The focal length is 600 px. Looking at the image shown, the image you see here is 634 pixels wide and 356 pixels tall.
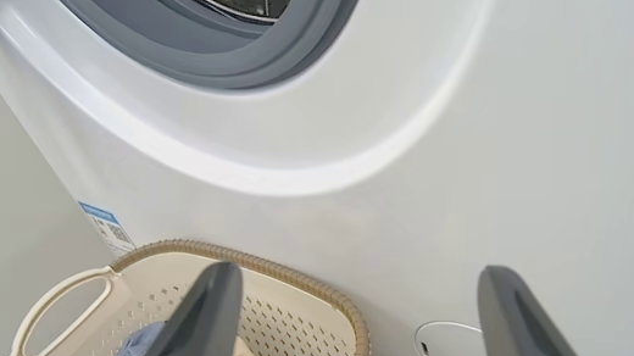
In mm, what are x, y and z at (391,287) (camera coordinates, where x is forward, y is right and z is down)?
(421, 53, 77)

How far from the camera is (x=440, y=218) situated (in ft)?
1.134

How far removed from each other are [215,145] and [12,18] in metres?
0.200

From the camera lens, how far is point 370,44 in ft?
1.040

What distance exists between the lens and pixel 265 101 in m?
0.397

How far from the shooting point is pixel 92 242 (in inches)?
32.23

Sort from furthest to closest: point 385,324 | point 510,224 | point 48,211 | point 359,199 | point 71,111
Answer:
point 48,211
point 71,111
point 385,324
point 359,199
point 510,224

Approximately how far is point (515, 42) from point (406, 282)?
206 mm

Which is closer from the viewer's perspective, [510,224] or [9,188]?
[510,224]

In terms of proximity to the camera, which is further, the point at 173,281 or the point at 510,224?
the point at 173,281

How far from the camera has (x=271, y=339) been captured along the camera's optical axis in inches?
20.64

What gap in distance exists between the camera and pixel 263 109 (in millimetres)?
402

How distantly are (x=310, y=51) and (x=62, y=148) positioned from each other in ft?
1.125

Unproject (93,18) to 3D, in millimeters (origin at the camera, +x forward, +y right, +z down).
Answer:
(438, -160, -114)

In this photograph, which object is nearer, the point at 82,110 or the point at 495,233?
the point at 495,233

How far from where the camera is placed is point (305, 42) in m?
0.338

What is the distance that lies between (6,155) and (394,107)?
3.190 ft

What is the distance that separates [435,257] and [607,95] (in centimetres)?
16.2

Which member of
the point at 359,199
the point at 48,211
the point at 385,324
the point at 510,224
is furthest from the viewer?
the point at 48,211

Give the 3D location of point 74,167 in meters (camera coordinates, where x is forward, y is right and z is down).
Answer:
(0.602, -0.237, -0.010)

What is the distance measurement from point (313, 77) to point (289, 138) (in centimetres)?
6.0

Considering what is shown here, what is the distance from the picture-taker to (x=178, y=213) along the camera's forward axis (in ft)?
1.758

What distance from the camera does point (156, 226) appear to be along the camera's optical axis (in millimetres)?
583
